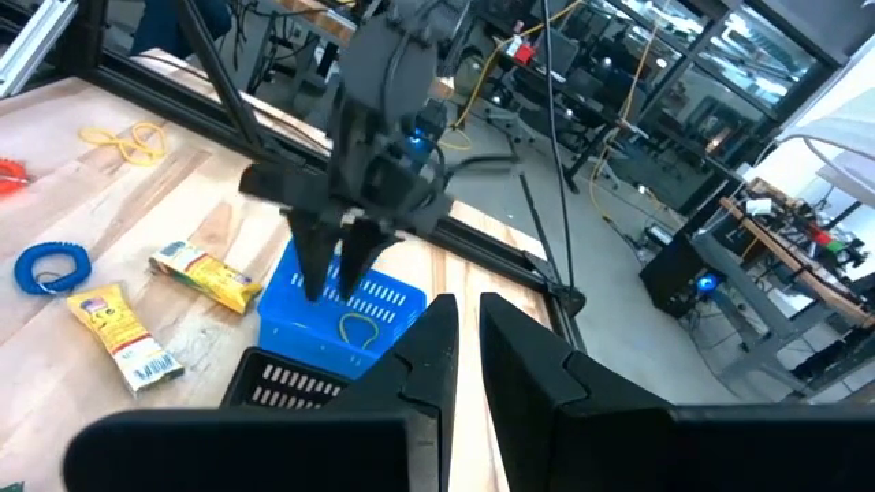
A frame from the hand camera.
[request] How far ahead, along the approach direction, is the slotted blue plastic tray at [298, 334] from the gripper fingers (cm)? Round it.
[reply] 22
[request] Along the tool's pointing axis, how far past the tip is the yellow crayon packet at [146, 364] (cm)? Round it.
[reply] 17
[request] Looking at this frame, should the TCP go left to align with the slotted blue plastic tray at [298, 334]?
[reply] yes
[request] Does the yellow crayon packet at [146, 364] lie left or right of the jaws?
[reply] left
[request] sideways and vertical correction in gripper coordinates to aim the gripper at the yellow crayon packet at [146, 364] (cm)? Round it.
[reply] left by 22, down by 14
